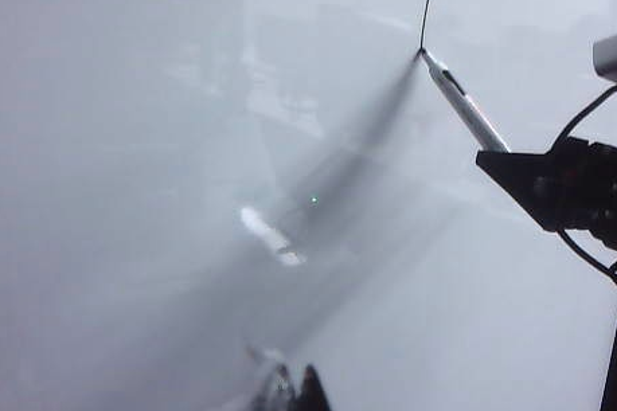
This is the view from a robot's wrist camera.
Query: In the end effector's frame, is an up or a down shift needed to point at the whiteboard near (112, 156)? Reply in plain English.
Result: It's down in the gripper's frame.
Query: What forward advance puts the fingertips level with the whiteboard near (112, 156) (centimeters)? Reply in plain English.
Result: 24.5 cm along the approach axis.
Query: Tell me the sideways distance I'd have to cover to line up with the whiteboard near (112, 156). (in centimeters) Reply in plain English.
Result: 13.3 cm left, more or less.
